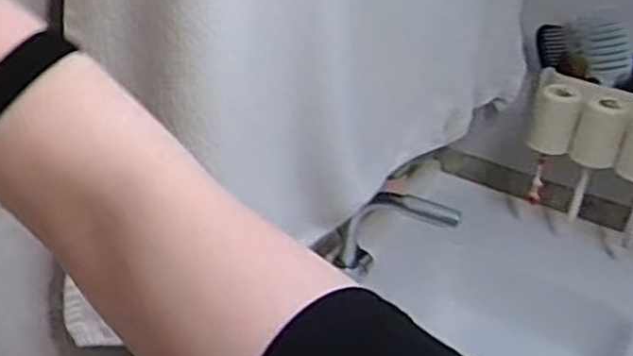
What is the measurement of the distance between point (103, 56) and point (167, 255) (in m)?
0.287

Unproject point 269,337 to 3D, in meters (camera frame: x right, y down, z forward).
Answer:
(-0.019, 0.060, 0.283)

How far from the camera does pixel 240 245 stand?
12.25 inches

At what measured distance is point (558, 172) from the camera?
139.4 centimetres

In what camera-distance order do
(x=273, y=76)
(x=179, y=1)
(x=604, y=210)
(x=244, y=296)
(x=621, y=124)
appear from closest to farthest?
(x=244, y=296), (x=179, y=1), (x=273, y=76), (x=621, y=124), (x=604, y=210)

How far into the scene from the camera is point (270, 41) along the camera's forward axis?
63.7 cm

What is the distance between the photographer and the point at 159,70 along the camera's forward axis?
1.812 feet

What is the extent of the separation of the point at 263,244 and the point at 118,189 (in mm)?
67

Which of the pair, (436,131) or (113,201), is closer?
(113,201)

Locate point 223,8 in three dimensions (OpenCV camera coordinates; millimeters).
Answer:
(-73, -131, 563)

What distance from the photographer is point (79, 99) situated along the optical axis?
316mm

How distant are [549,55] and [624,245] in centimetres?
35.2

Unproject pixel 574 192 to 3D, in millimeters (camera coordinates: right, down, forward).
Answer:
(435, 21, 1403)

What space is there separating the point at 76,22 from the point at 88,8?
0.058 ft

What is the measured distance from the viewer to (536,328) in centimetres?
135.1

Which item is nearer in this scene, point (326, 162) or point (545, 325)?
point (326, 162)

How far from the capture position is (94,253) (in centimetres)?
32.4

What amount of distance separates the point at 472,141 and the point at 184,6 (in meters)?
1.043

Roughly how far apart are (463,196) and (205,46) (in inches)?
41.75

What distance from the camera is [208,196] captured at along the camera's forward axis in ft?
1.066

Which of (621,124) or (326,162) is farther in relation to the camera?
(621,124)

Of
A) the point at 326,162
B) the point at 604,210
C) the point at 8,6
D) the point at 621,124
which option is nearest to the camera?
the point at 8,6

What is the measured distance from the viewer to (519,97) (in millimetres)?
1383
